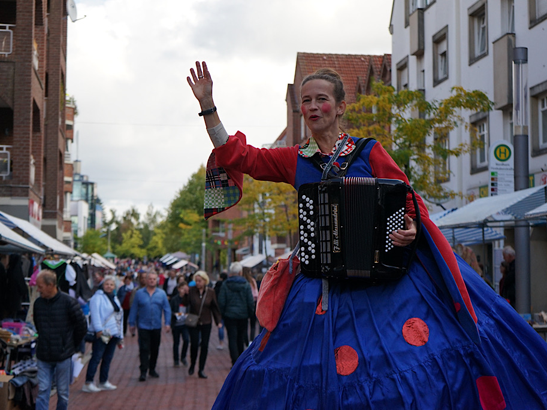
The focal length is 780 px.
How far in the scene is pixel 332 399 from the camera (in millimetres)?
3271

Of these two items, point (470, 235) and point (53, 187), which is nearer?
point (470, 235)

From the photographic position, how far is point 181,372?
574 inches

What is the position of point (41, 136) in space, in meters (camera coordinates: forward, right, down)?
(28.19, -8.43, -2.50)

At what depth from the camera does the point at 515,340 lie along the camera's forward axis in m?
3.58

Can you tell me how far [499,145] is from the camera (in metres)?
14.2

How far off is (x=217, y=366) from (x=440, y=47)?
1540 cm

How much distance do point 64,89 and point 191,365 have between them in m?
27.5

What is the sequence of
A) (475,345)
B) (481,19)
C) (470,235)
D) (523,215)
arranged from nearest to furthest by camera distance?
(475,345)
(523,215)
(470,235)
(481,19)

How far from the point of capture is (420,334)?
343 centimetres

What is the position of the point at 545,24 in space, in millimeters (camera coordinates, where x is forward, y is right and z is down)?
(18592, 6368, -4225)

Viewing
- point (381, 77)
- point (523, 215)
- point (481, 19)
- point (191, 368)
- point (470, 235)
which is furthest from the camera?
point (381, 77)

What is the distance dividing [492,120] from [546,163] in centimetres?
340

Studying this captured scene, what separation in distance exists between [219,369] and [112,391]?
2.93 m

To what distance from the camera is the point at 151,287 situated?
14.5 metres

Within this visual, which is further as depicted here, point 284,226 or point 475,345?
point 284,226

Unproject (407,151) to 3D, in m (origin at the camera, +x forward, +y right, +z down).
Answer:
(17.84, 3.02, -1.21)

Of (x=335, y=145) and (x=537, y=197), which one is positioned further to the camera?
(x=537, y=197)

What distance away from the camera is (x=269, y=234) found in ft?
126

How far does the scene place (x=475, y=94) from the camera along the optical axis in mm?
18412

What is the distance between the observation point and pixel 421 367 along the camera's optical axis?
3.32m

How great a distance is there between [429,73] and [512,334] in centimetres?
2416

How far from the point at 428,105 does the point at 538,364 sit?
1569 cm
